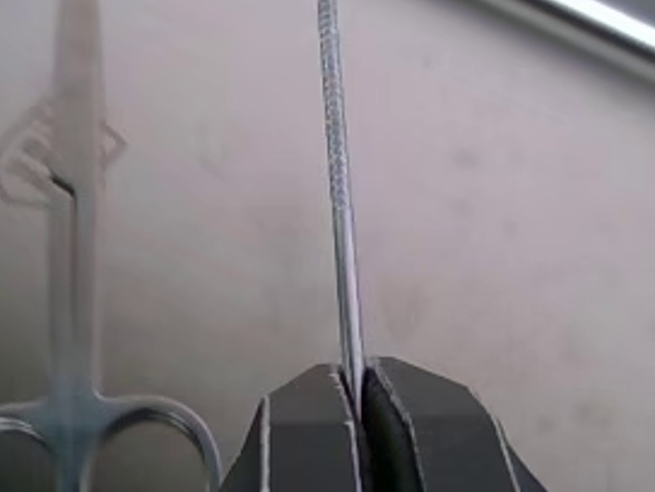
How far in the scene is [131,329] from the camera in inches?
5.40

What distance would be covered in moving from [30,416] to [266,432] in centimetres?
6.3

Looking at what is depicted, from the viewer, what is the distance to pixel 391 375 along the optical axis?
8.6 centimetres

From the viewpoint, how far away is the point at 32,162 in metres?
0.156

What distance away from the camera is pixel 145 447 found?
12.6 centimetres

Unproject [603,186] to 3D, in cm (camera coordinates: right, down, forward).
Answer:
(4.6, -1.0, 16.5)

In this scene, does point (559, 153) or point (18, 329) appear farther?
point (559, 153)

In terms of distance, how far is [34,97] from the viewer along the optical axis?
0.544 feet

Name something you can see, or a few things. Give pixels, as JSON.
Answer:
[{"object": "thin straight probe", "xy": [333, 95]}]

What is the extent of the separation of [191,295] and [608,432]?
64 millimetres

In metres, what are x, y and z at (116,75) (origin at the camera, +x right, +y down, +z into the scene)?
(-0.038, -0.030, 0.170)

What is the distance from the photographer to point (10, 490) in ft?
0.393

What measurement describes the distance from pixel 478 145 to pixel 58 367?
81mm

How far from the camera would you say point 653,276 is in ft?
0.509

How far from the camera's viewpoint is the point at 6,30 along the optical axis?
0.176 metres

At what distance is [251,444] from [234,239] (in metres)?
0.077
